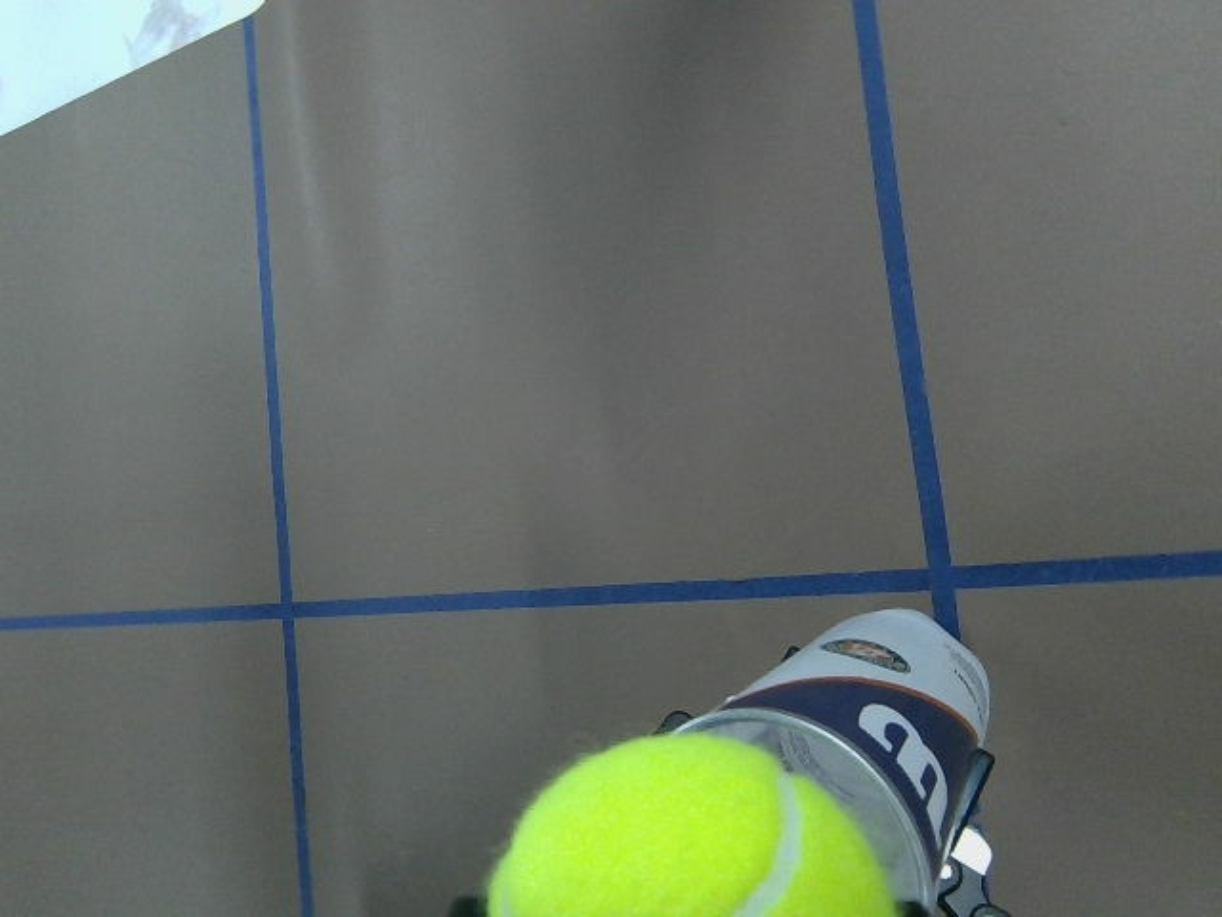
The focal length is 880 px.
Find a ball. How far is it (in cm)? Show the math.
Pixel: (663, 826)
Edges: (518, 825), (856, 825)
Apparent span = 856 - 518 = 338 px
Real span ≈ 5.5 cm
Distance = focal length · real span / apparent span = 880 · 5.5 / 338 = 14.3 cm
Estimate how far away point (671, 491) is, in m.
0.451
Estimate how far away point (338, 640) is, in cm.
55.1
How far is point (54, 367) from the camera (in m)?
0.691
